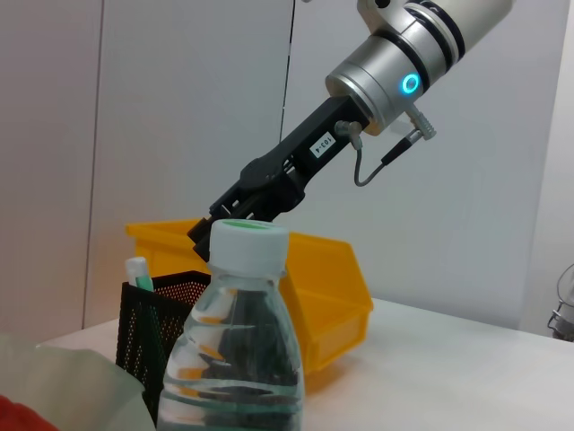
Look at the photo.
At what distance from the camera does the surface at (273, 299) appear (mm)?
226 mm

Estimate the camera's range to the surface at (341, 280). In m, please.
0.577 m

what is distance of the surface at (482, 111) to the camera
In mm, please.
795 mm

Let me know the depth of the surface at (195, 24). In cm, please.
68.5 cm

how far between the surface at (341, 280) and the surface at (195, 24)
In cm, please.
36.7 cm

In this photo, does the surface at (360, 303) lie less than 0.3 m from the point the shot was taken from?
no

